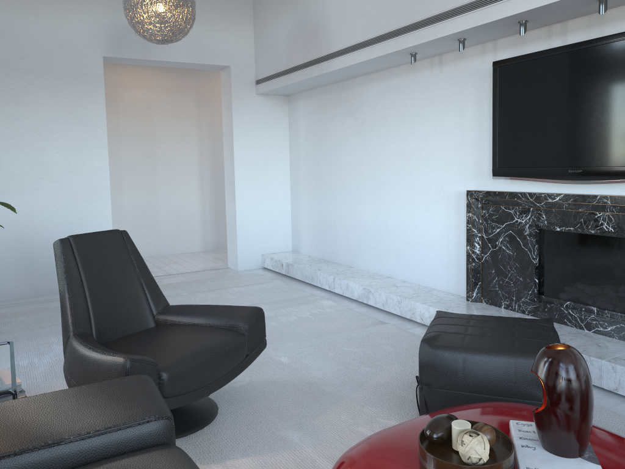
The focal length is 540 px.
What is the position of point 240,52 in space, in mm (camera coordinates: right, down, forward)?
(-762, -1685, 5699)

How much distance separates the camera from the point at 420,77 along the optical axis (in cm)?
412

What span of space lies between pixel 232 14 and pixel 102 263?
386cm

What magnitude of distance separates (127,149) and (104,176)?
5.63ft

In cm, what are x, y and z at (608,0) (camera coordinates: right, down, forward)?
(146, -105, 267)

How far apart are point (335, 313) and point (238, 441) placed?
1.93 meters

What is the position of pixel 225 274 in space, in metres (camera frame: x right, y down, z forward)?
(-0.91, 0.65, 5.66)

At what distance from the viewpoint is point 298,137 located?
585 cm

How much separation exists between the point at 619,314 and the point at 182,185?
545cm

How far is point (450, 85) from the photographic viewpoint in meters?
3.86

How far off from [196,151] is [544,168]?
16.4 feet

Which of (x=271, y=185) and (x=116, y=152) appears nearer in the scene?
(x=271, y=185)

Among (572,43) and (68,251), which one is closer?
(68,251)

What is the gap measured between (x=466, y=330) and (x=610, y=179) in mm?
1158

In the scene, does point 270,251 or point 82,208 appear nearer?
point 82,208

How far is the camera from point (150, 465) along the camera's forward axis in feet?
4.50

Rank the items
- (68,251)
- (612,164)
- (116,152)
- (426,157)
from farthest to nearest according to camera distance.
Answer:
1. (116,152)
2. (426,157)
3. (612,164)
4. (68,251)

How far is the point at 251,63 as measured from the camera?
5.77m

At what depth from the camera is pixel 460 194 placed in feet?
12.6

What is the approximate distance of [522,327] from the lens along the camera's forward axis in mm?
2394

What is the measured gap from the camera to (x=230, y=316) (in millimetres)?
2552

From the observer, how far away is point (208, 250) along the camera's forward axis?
7.33 metres

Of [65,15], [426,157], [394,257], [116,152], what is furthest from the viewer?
[116,152]
